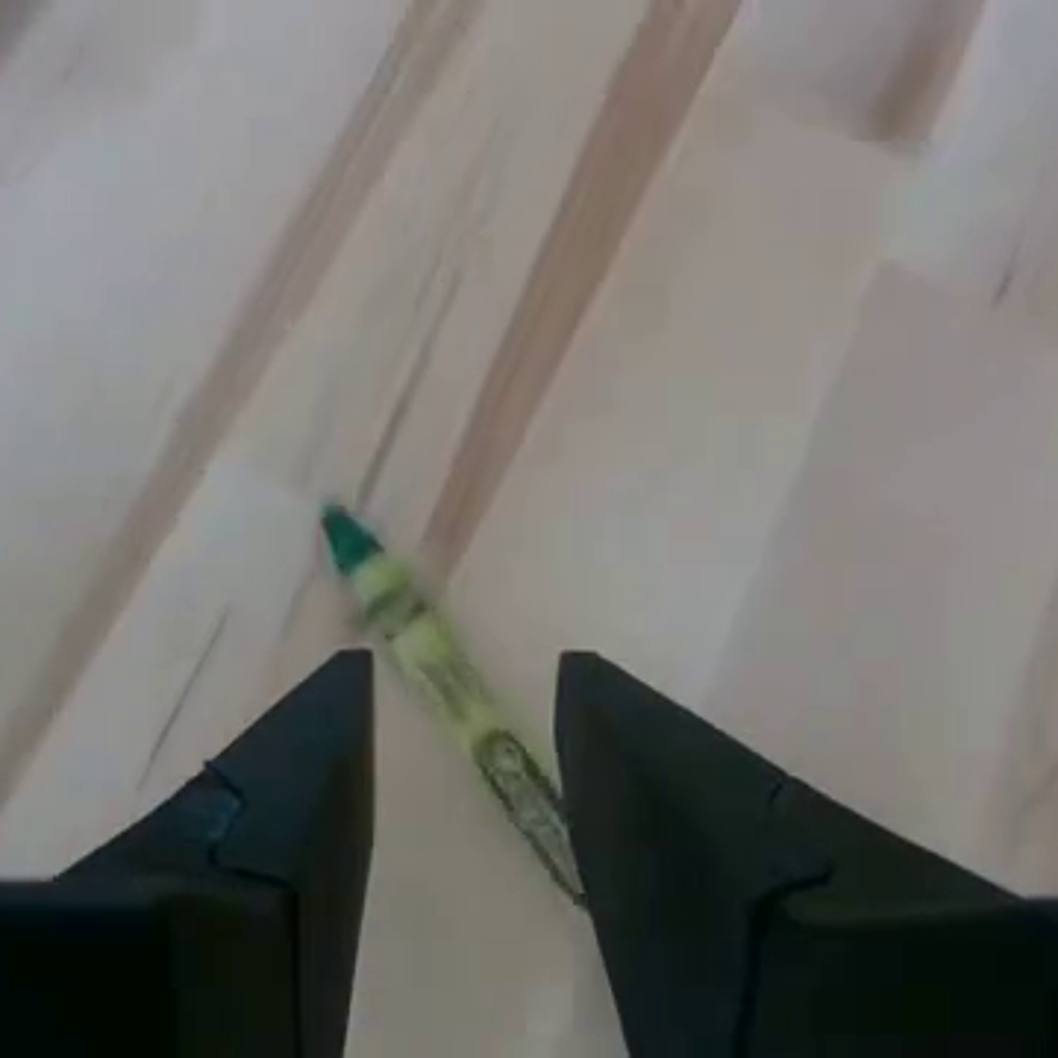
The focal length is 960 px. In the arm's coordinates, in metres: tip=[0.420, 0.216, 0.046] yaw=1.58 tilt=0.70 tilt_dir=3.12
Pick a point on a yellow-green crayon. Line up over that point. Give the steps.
Yellow-green crayon: pixel (433, 665)
Going straight down, the gripper lands at: (454, 743)
Gap right in the picture ≈ -0.003 m
Gap up in the picture ≈ 0.012 m
Picture right, in the arm's axes = (cos(yaw), sin(yaw)) = (cos(1.58), sin(1.58)) = (-0.009, 1.000)
Picture up, in the arm's axes = (-sin(yaw), cos(yaw)) = (-1.000, -0.009)
Move = gap right * picture right + gap up * picture up = -0.003 * (-0.009, 1.000) + 0.012 * (-1.000, -0.009) = (-0.012, -0.003) m
New position = tip + move = (0.420, 0.216) + (-0.012, -0.003) = (0.408, 0.213) m
Length of the move = sqrt((-0.012)^2 + (-0.003)^2) = 0.012 m
Lined up already (within 0.02 m)? 0.012 < 0.02, so yes
